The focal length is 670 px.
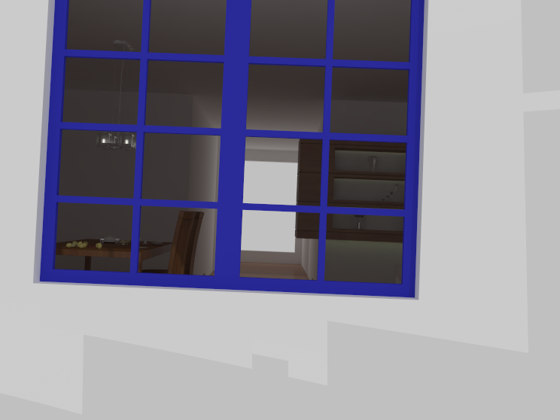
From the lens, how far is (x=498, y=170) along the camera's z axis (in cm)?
296

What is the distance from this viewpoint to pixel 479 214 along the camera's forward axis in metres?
2.96

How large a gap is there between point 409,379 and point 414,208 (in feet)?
2.48

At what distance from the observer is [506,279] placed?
116 inches

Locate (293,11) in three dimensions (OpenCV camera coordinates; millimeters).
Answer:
(93, -1402, 4681)

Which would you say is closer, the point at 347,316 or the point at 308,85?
the point at 347,316

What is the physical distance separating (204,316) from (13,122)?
1213mm

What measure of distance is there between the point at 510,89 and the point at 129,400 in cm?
217

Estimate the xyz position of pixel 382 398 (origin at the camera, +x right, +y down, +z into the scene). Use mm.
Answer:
(447, 820, 2946)

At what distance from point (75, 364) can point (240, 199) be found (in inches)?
40.4

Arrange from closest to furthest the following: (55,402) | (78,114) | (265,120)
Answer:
(55,402)
(78,114)
(265,120)

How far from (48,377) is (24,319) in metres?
0.28

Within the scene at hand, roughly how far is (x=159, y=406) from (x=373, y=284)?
42.9 inches

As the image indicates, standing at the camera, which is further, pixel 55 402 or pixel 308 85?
pixel 308 85

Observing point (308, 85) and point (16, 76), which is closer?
point (16, 76)

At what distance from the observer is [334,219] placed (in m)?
8.08

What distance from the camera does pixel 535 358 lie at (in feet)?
9.68

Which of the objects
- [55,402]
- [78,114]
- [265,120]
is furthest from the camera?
[265,120]

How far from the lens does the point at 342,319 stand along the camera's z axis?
295 centimetres

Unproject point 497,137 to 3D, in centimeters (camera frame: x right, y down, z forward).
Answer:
(96, -32, 296)

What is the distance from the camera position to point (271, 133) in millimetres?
3035

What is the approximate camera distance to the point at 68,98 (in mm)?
8137

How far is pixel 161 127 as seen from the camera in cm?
303
